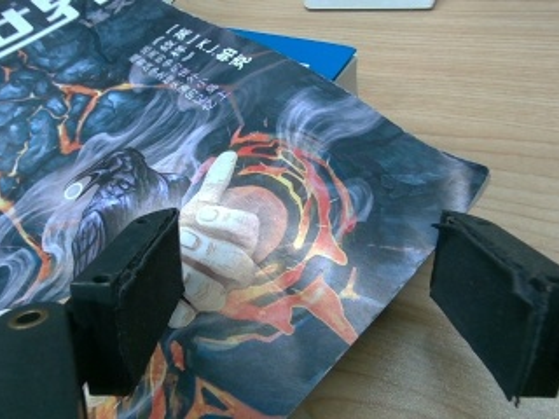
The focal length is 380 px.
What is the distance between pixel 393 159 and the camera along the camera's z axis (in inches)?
3.88

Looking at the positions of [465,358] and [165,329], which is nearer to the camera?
[165,329]

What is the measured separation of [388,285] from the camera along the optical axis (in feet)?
0.276

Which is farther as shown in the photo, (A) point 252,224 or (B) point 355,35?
(B) point 355,35

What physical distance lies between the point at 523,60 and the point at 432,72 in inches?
1.51

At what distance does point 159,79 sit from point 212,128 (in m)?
0.052

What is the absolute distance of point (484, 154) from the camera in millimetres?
153

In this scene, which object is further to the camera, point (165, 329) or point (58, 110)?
point (58, 110)

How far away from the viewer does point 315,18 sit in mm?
239

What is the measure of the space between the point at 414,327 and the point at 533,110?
4.11 inches

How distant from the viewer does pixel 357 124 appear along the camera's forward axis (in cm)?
10.4

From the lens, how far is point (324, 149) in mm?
101

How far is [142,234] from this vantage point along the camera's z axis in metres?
0.077

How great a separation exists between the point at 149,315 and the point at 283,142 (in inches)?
2.21

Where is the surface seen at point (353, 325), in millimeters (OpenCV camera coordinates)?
(16, 25, 81)

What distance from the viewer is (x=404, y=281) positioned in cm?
8.4

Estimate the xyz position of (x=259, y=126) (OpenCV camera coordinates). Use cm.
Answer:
(-0.6, -2.4, 10.9)

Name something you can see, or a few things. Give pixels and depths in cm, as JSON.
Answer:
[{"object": "cover", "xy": [81, 131], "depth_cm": 13.7}]
